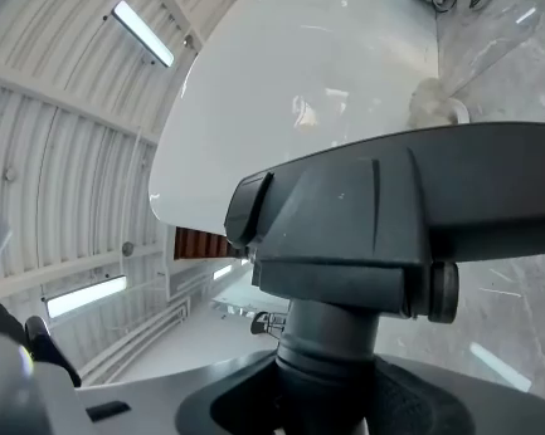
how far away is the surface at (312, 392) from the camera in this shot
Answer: Roughly 5.2 cm from the viewpoint.
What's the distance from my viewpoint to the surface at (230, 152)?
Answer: That's 36.4 cm.
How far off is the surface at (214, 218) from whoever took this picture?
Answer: The camera is 37.4 cm from the surface at (214, 218).
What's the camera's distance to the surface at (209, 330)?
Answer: Approximately 356.9 cm.
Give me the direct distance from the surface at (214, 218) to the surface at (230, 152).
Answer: About 12.3 cm, straight-line.
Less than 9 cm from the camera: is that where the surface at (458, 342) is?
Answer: No.
